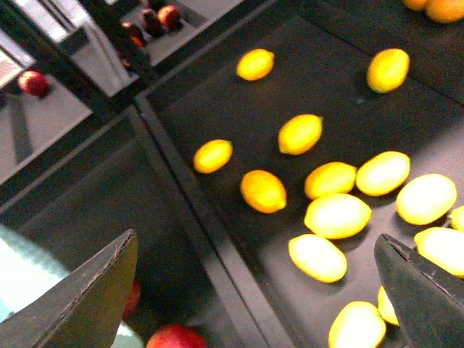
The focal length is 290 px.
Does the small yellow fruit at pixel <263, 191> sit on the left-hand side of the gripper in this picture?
Nope.
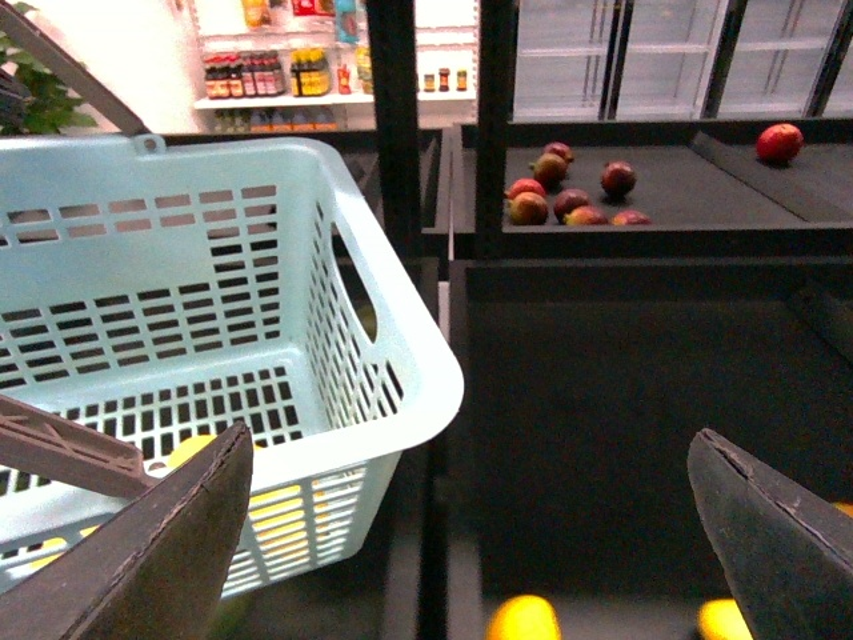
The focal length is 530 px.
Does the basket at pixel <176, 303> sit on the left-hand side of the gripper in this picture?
Yep.
